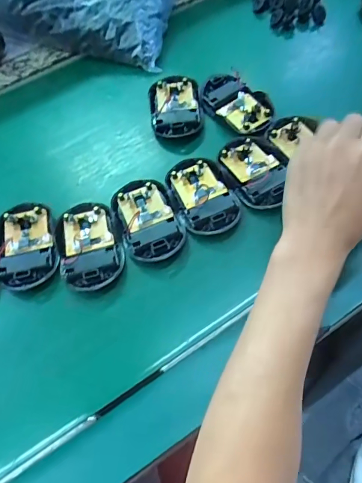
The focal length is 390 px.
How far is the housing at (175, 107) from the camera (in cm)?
44.7
